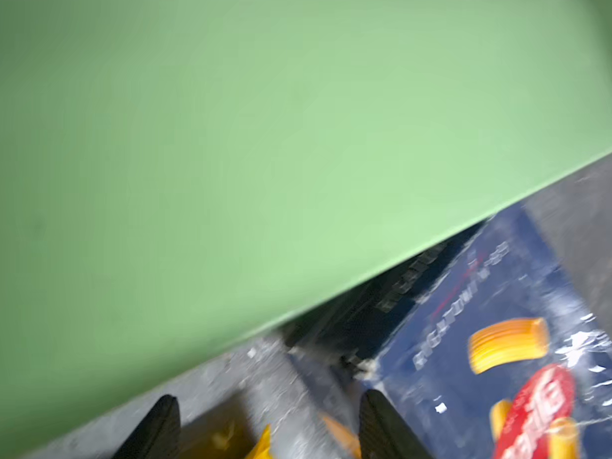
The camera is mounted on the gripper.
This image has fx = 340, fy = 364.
From this vantage point, how far off is pixel column 285, row 237?
Answer: I'd say 0.068 metres.
Taking 0.08 metres as the threshold, is pixel column 128, row 39 beyond it from the camera? Return a boolean.
Answer: False
depth from camera for pixel column 492, row 354
Answer: I'd say 0.179 metres.
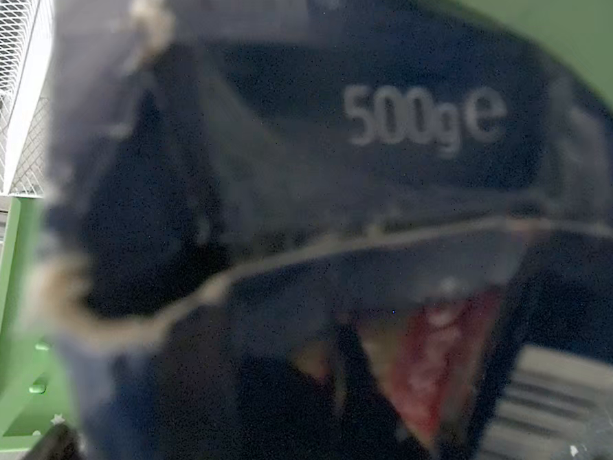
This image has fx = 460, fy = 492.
From this vantage point, how far off is pixel column 1, row 55?
Answer: I'd say 0.342 metres.
Taking 0.8 metres as the threshold, is pixel column 3, row 40 beyond it from the camera? Return a boolean.
Answer: False
depth from camera for pixel column 38, row 358
Answer: I'd say 0.347 metres.
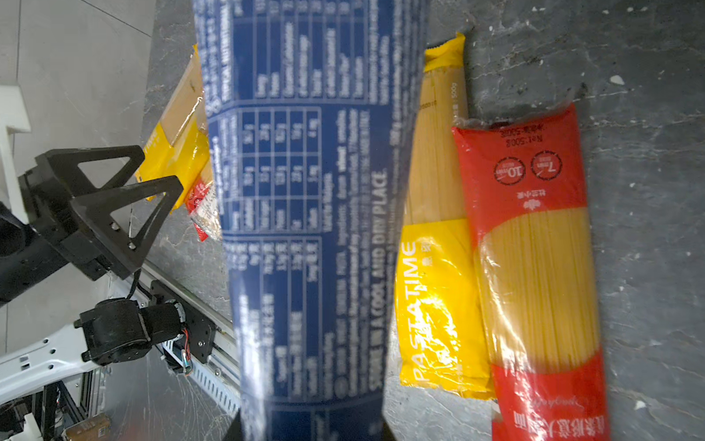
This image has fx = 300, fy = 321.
From this vantage point, how far off is pixel column 111, row 95?
Answer: I'd say 0.583 metres.
Taking 0.35 metres as the threshold, is pixel column 611, row 97 beyond it from the camera? Return a boolean.
Answer: False
depth from camera for pixel column 614, row 10
Answer: I'd say 0.260 metres.
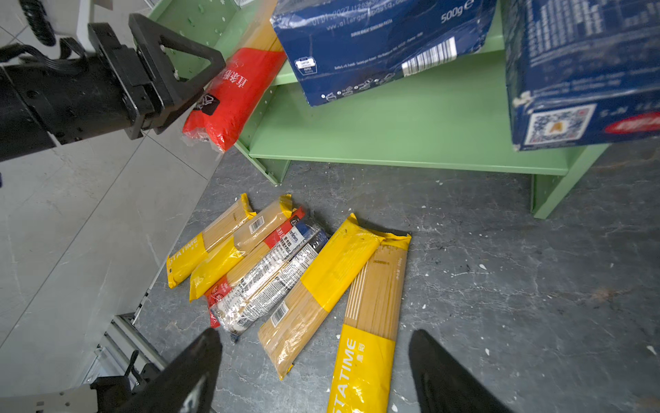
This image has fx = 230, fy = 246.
From this vantage point, how far off is pixel column 59, row 296?
Answer: I'd say 0.544 metres.
Taking 0.3 metres as the threshold, is pixel column 107, row 360 beyond it from the camera? Return a boolean.
Answer: True
depth from camera for pixel column 410, row 378
Answer: I'd say 0.325 metres.
